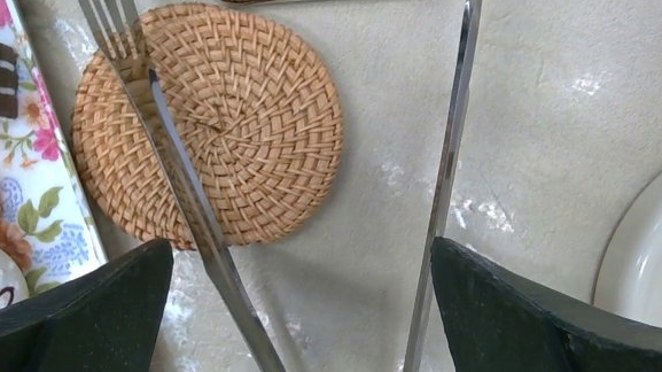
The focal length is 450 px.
direction to move the floral tray @ (48, 233) to reach the woven coaster @ (252, 99), left or right: right
The floral tray @ (48, 233) is the target; the vertical direction the woven coaster @ (252, 99) needs to travel in the image is down.
